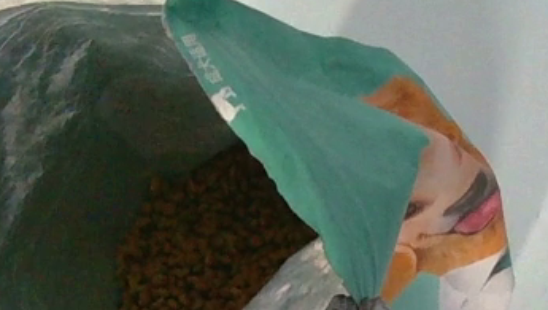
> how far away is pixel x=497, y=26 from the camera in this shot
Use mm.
561 mm
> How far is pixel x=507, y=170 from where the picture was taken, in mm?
524 mm
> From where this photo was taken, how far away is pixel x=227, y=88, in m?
0.165 m
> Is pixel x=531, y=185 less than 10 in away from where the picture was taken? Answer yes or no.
No
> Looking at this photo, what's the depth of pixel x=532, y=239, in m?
0.506 m
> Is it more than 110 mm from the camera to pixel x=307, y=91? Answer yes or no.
Yes
